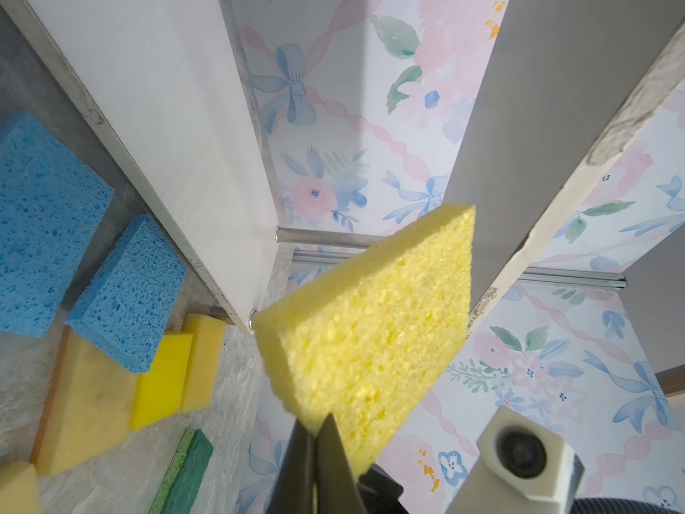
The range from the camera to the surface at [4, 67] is 15.9 cm.
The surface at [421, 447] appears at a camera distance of 68.4 cm.
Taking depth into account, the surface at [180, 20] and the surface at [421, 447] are 81.4 cm apart.
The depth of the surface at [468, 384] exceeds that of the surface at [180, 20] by 53.8 cm.
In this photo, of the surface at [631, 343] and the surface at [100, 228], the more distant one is the surface at [631, 343].
